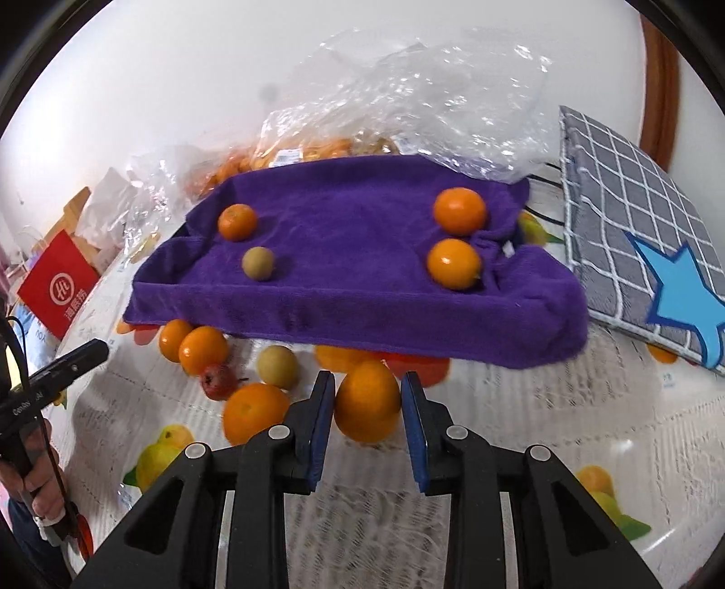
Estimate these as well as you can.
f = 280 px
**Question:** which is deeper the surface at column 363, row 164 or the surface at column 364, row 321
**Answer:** surface at column 363, row 164

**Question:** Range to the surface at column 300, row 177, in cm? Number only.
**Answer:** 29.9

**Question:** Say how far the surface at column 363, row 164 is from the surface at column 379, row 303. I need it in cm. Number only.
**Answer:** 20.5

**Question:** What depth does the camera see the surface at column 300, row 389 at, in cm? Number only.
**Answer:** 15.5

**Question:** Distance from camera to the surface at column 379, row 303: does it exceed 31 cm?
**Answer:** No.

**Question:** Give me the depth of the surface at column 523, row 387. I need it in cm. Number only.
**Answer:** 13.5

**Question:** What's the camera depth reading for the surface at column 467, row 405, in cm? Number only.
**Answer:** 13.5

